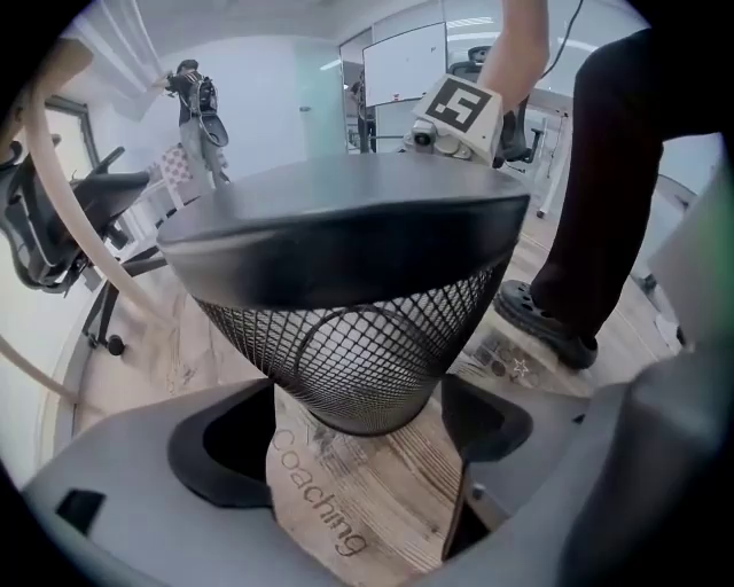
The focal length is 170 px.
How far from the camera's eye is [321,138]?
2546 mm

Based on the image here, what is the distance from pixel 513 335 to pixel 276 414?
0.46 m

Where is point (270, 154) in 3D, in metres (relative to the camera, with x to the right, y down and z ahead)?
(-1.579, -2.369, 2.242)

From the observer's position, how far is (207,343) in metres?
0.30

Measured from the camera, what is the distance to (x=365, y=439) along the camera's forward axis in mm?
193

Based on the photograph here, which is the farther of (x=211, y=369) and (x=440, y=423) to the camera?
(x=211, y=369)

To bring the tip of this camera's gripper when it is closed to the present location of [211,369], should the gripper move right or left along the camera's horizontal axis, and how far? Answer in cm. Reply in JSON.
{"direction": "left", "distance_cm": 30.6}

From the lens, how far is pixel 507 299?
31.2 centimetres

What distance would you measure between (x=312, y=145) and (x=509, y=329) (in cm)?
383.9

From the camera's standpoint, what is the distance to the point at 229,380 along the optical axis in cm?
24.8

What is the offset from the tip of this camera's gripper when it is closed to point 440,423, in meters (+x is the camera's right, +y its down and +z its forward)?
(0.102, 0.132, 0.090)

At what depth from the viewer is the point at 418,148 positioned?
0.15 m

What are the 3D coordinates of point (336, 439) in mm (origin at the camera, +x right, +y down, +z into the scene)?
(-37, 200, 194)

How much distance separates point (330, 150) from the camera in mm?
2806

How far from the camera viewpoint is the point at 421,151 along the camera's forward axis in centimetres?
15.5

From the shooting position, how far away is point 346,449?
0.18 m

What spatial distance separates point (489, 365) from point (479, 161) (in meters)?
0.31

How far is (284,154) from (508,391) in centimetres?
377.0

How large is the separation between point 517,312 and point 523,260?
33.0cm

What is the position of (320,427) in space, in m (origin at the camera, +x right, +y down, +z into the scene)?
(-0.061, 0.189, 0.205)

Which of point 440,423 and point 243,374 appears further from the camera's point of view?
point 243,374

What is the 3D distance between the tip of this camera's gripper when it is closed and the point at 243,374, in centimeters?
28.2

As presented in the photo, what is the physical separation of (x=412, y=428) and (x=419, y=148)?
350 mm
